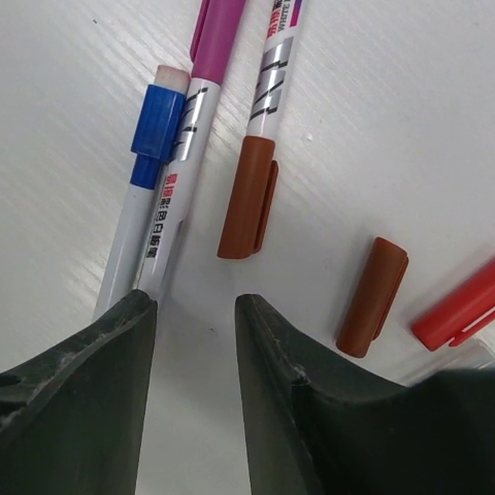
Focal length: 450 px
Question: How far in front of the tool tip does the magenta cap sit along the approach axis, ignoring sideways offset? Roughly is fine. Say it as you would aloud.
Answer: Fifty-five millimetres

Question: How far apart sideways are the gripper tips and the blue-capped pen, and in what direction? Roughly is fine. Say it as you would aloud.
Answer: Nine millimetres to the left

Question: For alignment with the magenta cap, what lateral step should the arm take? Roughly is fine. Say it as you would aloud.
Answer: Six millimetres to the right

